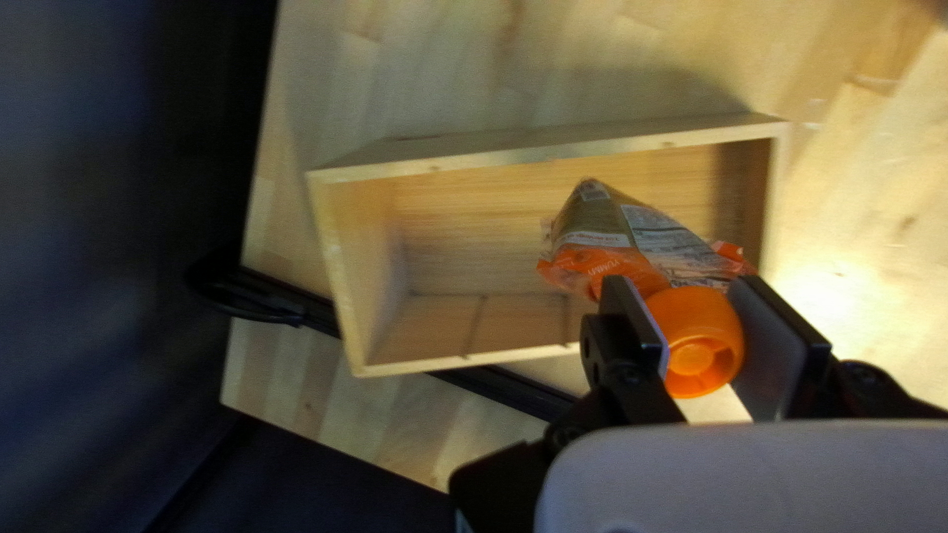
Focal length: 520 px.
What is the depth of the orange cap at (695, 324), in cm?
14.9
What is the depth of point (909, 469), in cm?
7.3
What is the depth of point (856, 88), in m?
0.314
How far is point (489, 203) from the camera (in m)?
0.371
